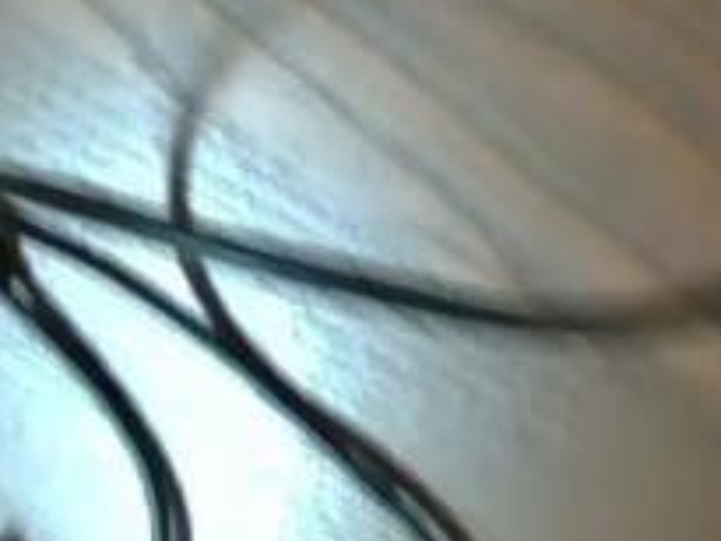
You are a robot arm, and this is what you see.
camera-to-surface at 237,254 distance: 249 millimeters
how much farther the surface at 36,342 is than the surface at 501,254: 35 millimeters
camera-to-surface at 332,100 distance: 232 millimeters
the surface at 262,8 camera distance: 228 millimeters
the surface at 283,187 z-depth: 241 millimeters
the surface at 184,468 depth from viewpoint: 272 millimeters
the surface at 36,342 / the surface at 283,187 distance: 74 millimeters
